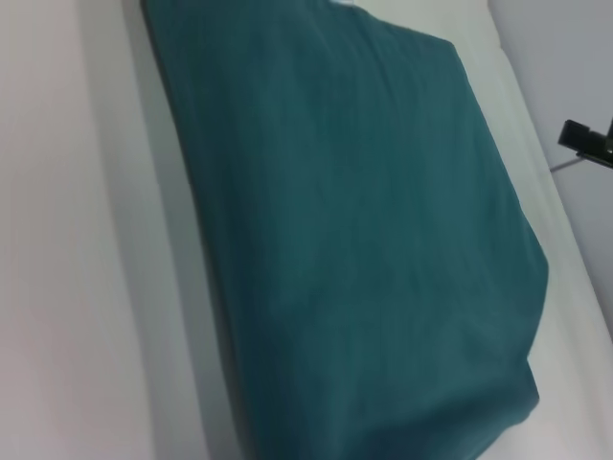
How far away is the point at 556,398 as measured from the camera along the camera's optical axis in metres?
0.48

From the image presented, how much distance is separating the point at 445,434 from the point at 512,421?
0.290ft

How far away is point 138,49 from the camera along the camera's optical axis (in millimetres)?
221

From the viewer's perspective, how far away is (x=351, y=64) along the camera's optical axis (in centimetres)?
26.2

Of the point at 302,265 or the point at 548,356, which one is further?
the point at 548,356

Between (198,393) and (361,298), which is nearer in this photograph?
(198,393)

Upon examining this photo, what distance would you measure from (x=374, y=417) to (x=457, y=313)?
0.304 ft

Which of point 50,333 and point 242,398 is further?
point 242,398

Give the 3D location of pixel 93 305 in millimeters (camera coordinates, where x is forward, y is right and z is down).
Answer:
(169, -60, 21)

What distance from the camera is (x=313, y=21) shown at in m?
0.25

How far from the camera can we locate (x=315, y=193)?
8.73 inches

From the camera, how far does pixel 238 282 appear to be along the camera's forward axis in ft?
0.65

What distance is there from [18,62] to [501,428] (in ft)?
0.91

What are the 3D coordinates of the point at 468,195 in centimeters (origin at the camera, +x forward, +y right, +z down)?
(32.5, 9.4, -2.1)

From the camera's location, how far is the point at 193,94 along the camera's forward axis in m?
0.21

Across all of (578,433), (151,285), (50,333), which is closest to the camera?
(50,333)

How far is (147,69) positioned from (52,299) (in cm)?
10.1

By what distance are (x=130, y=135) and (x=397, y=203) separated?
12.3 cm

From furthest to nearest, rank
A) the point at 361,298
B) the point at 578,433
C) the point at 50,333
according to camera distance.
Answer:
1. the point at 578,433
2. the point at 361,298
3. the point at 50,333

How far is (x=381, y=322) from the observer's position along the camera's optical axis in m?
0.23

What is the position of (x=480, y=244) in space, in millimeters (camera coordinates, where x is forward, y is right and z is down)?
(325, 100, 6)

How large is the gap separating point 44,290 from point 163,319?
1.57 inches

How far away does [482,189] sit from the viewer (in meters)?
0.34
